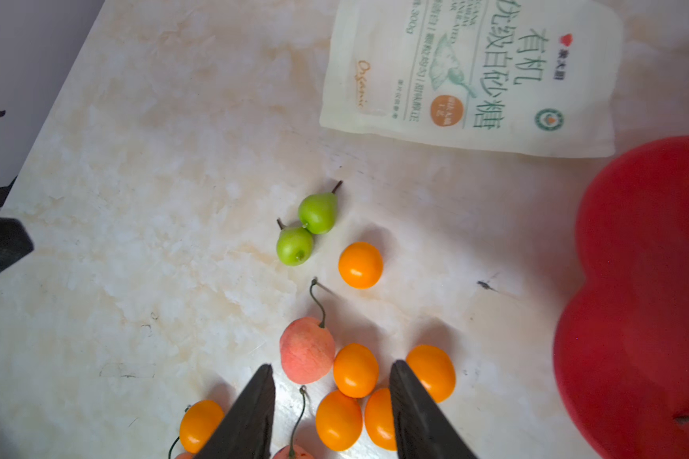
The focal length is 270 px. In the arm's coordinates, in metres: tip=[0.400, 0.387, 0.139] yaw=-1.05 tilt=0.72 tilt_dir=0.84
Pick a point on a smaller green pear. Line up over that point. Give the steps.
Smaller green pear: at (317, 211)
Spot straight below the gripper: (371, 327)
Error right in the image ≈ -0.033 m
Error up in the image ≈ 0.083 m
Image right, in the arm's axes = (cos(yaw), sin(yaw)) = (cos(-1.05), sin(-1.05)) = (0.498, -0.867)
Image up, in the arm's axes = (-sin(yaw), cos(yaw)) = (0.867, 0.498)
Move = error right * image right + error up * image up = -0.033 * (0.498, -0.867) + 0.083 * (0.867, 0.498) = (0.056, 0.070) m
Goal = tip + move = (0.400, 0.387) + (0.056, 0.070) = (0.456, 0.457) m
Length of the move = sqrt(0.056^2 + 0.070^2) = 0.090 m
Already lined up (within 0.02 m)? 0.090 >= 0.02, so no
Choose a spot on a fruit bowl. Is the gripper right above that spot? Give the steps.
Fruit bowl: at (638, 341)
Spot straight below the gripper: (371, 327)
Error right in the image ≈ 0.165 m
Error up in the image ≈ -0.004 m
Image right, in the arm's axes = (cos(yaw), sin(yaw)) = (cos(-1.05), sin(-1.05)) = (0.498, -0.867)
Image up, in the arm's axes = (-sin(yaw), cos(yaw)) = (0.867, 0.498)
Move = error right * image right + error up * image up = 0.165 * (0.498, -0.867) + (-0.004) * (0.867, 0.498) = (0.079, -0.145) m
Goal = tip + move = (0.400, 0.387) + (0.079, -0.145) = (0.479, 0.242) m
Length of the move = sqrt(0.079^2 + (-0.145)^2) = 0.165 m
Lined up (within 0.02 m)? 0.165 >= 0.02, so no
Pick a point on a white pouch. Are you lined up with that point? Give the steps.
White pouch: at (475, 74)
Spot straight below the gripper: (371, 327)
Error right in the image ≈ 0.090 m
Error up in the image ≈ 0.178 m
Image right, in the arm's axes = (cos(yaw), sin(yaw)) = (cos(-1.05), sin(-1.05)) = (0.498, -0.867)
Image up, in the arm's axes = (-sin(yaw), cos(yaw)) = (0.867, 0.498)
Move = error right * image right + error up * image up = 0.090 * (0.498, -0.867) + 0.178 * (0.867, 0.498) = (0.199, 0.011) m
Goal = tip + move = (0.400, 0.387) + (0.199, 0.011) = (0.599, 0.398) m
Length of the move = sqrt(0.199^2 + 0.011^2) = 0.199 m
Lined up (within 0.02 m)? 0.199 >= 0.02, so no
